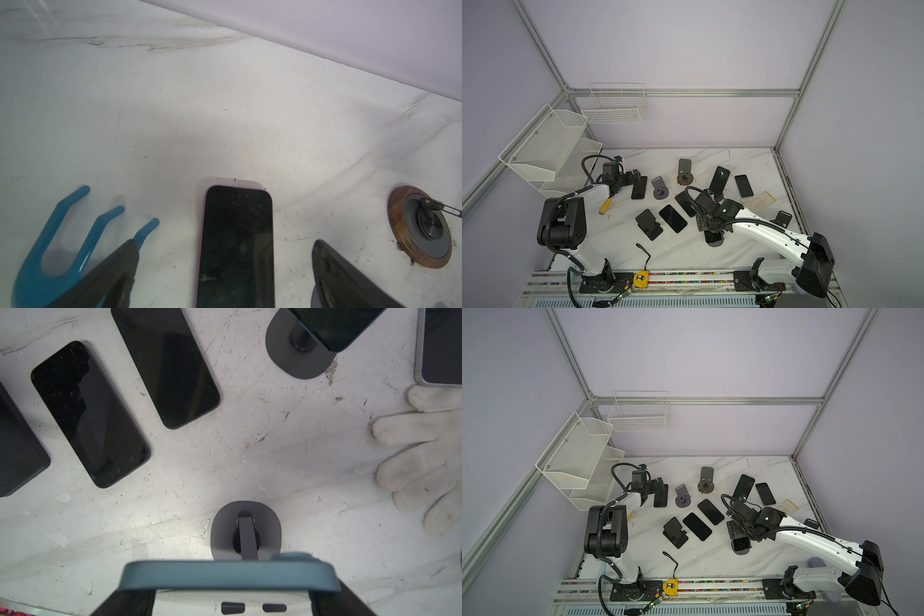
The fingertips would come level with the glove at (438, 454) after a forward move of 139 mm.
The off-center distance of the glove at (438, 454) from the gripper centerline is 238 mm right.
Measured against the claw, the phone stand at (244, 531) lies right.
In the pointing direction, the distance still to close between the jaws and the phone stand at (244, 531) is 84 mm.
